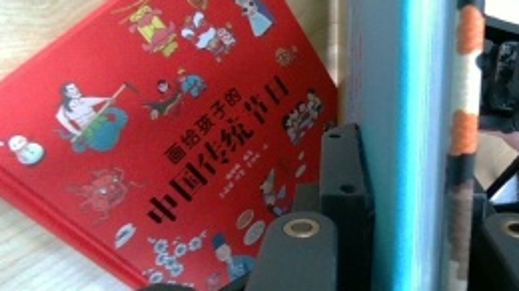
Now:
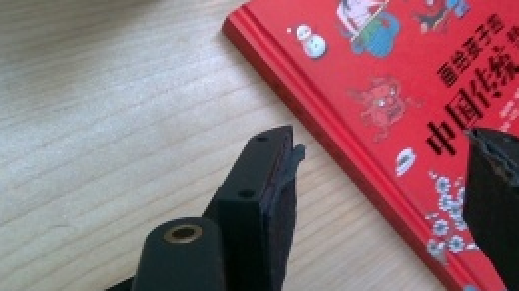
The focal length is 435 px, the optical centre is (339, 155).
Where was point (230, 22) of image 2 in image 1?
out of view
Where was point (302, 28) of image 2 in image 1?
[15, 140]
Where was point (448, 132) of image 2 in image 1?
[170, 203]
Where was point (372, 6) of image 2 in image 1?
[97, 104]
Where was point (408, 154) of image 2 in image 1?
[127, 228]
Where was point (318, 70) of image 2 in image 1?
[33, 175]
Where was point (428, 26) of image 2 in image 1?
[159, 113]
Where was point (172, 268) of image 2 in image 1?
on the gripper
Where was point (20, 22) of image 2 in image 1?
out of view
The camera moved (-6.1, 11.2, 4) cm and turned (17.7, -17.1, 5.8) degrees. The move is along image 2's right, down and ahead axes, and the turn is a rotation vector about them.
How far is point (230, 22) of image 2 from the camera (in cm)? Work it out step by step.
Same point in image 1: out of view, so can't triangulate
Depth by eye ≈ 15.4 cm
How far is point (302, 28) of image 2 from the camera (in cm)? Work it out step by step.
Same point in image 1: (15, 140)
Lens distortion: small
With the camera's turn undone = (15, 140) rotated by (-17.7, 17.1, -5.8) degrees = (182, 294)
Shift in y = 294 - 28 = 266 px
Pixels from centre = 294 - 155 = 139 px
Depth = (focal length · move down - pixels from centre · move ahead) / shift = (435 · 11.2 - 139 · 4) / 266 = (4872 - 556) / 266 = 4316 / 266 = 16.2 cm
